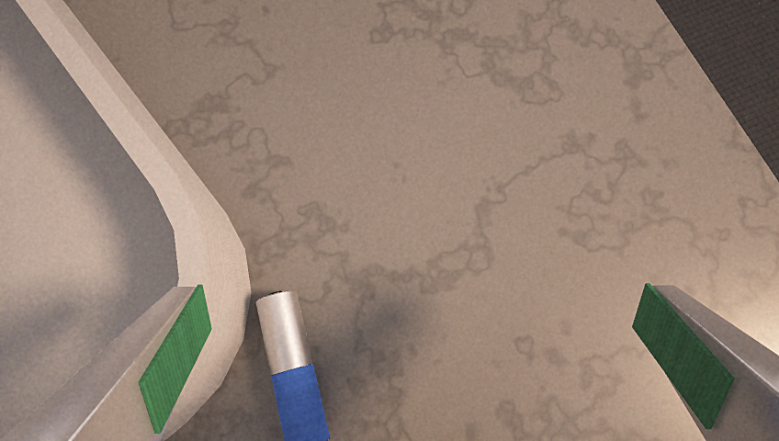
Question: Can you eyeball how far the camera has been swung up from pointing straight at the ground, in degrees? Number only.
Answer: 15

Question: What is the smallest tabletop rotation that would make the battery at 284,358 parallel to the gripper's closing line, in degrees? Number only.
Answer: 74

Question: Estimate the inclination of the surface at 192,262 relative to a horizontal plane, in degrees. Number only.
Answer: 0

